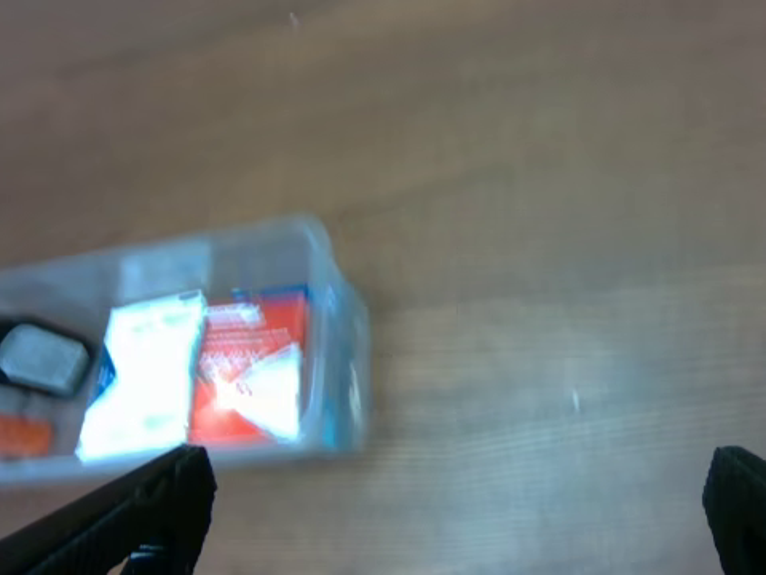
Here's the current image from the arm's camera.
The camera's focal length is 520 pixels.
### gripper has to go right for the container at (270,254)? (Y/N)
N

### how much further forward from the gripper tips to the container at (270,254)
24.2 cm

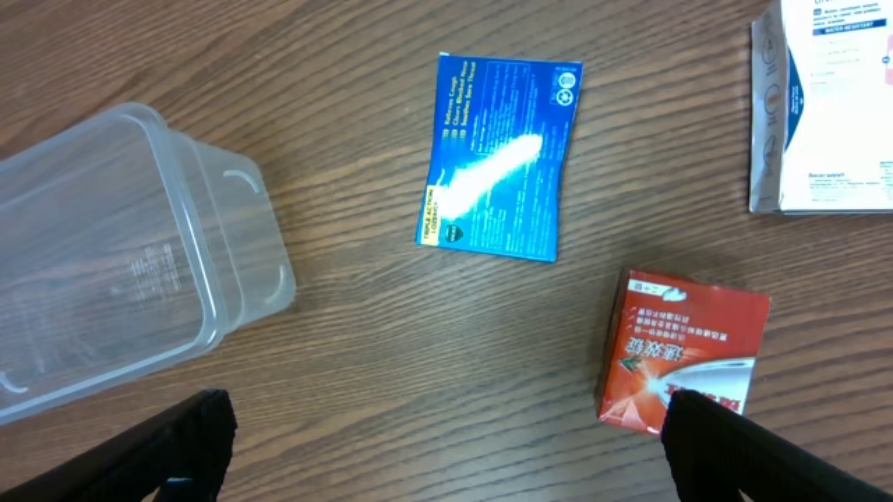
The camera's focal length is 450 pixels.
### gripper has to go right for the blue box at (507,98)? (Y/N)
Y

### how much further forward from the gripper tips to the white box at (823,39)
16.8 cm

